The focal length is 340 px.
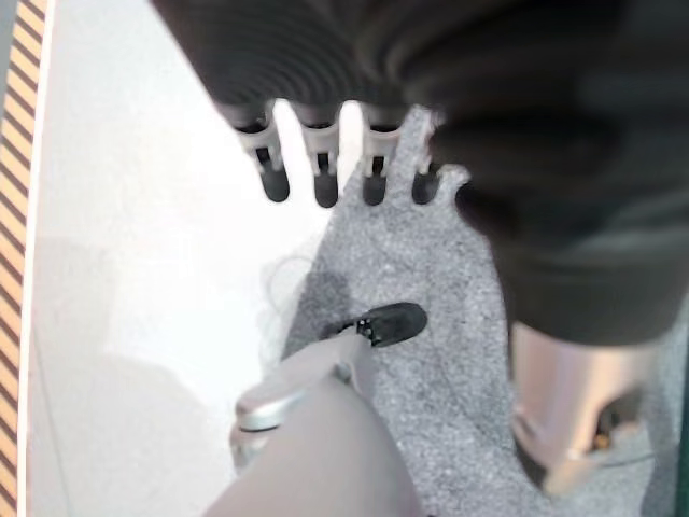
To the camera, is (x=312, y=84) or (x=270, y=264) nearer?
(x=312, y=84)

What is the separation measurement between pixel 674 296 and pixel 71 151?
3.129 ft

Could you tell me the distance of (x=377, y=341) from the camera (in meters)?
0.579

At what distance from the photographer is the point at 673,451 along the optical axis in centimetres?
57.8

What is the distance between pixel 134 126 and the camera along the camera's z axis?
70.2 centimetres

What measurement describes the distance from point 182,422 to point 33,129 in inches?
27.42

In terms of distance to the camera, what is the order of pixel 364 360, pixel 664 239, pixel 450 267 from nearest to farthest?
pixel 664 239 → pixel 364 360 → pixel 450 267

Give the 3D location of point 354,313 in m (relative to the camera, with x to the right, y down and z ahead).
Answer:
(0.004, 0.070, 0.633)

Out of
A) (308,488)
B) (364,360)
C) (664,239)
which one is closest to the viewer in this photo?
(664,239)

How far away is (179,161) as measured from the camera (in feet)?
2.253

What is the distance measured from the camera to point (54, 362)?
66.8cm

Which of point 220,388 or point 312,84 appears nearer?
point 312,84

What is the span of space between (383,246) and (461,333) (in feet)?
0.703

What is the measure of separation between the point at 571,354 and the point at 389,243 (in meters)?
0.554

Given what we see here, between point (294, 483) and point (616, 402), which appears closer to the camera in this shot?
point (616, 402)

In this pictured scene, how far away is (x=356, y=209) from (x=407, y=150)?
14.9 cm

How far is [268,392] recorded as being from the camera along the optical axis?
0.851 ft

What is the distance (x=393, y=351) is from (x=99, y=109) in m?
0.789

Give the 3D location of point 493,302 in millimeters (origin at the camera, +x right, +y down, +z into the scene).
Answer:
(256, 46, 613)

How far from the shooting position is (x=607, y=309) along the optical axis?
0.076m

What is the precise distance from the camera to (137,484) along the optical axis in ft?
2.092

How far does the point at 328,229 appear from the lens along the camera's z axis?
2.129ft

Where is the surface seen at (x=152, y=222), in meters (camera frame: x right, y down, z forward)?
(-0.402, -0.109, 0.679)
